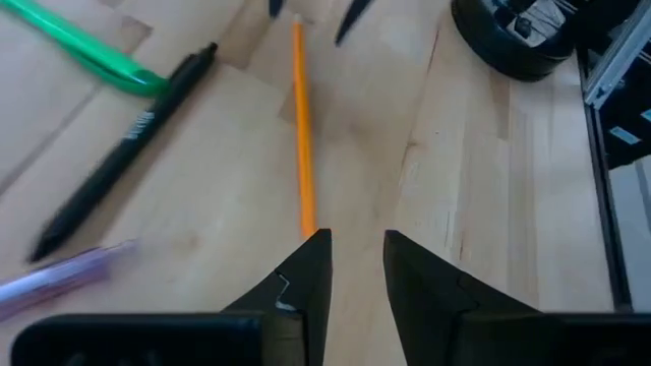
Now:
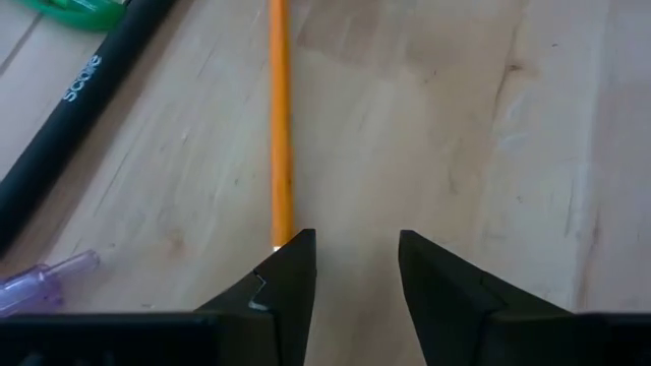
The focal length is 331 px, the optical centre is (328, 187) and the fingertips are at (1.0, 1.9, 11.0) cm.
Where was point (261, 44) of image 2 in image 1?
[255, 115]
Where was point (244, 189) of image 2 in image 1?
[243, 204]
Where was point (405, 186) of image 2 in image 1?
[346, 212]
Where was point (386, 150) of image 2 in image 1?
[334, 189]
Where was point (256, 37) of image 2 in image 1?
[252, 111]
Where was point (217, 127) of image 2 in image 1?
[224, 164]
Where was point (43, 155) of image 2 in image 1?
[109, 172]
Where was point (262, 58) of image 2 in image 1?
[255, 124]
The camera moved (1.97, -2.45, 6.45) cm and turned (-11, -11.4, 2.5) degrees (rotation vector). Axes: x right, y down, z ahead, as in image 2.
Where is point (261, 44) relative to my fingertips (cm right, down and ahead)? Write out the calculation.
Match in image 1: (255, 115)
Lens distortion: small
Corrected for the turn = (255, 115) rotated by (11, 11.4, -2.5) degrees = (315, 49)
Shift in x = 315 − 261 = 54 px
Pixels from centre = 315 − 328 = -13 px
Depth = (focal length × move right − pixels from centre × move ahead) / shift = (331 × 1.97 − (-13) × 6.45) / 54 = (652.07 − (-83.85)) / 54 = 735.92 / 54 = 13.6 cm
Right of the camera = (x − centre x) × depth / focal length = (261 − 328) × 13.6 / 331 = -2.8 cm
Down from the camera = (y − centre y) × depth / focal length = (44 − 187) × 13.6 / 331 = -5.9 cm
From the fingertips = (right, down, depth) − fingertips = (-2.8, -5.9, 13.6) − (1.0, 1.9, 11.0) = (-3.8, -7.8, 2.6) cm
Would closing now pinch that exact spot? no
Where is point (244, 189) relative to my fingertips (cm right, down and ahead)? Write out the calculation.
Match in image 1: (243, 204)
Lens distortion: small
Corrected for the turn = (243, 204) rotated by (11, 11.4, -2.5) degrees = (310, 143)
Shift in x = 310 − 244 = 66 px
Pixels from centre = 310 − 328 = -18 px
Depth = (focal length × move right − pixels from centre × move ahead) / shift = (331 × 1.97 − (-18) × 6.45) / 66 = (652.07 − (-116.1)) / 66 = 768.17 / 66 = 11.6 cm
Right of the camera = (x − centre x) × depth / focal length = (244 − 328) × 11.6 / 331 = -2.9 cm
Down from the camera = (y − centre y) × depth / focal length = (189 − 187) × 11.6 / 331 = 0.1 cm
From the fingertips = (right, down, depth) − fingertips = (-2.9, 0.1, 11.6) − (1.0, 1.9, 11.0) = (-3.9, -1.8, 0.6) cm
Would closing now pinch that exact spot? maybe
